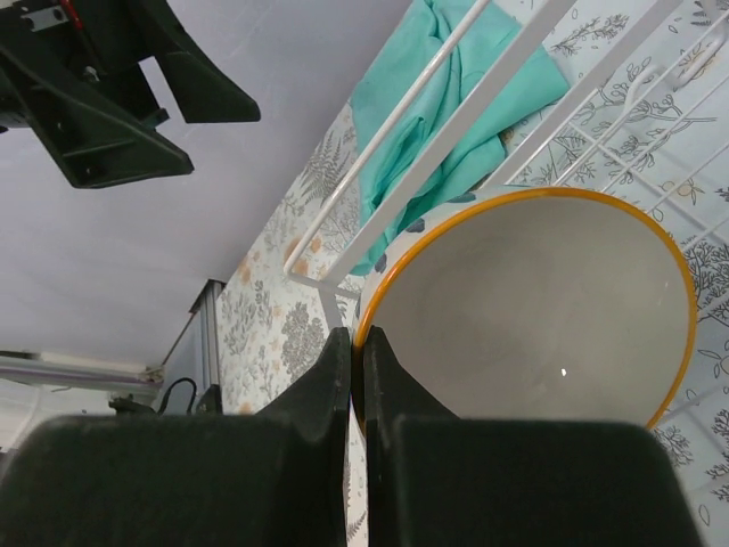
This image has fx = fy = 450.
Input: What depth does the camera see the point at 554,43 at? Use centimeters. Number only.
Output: 34.0
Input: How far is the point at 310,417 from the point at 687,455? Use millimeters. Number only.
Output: 219
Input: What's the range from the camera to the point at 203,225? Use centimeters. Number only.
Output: 72.1
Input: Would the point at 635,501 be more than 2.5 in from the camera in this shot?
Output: No
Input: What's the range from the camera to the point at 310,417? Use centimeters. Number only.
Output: 7.6
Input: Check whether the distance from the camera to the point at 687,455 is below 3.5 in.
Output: No
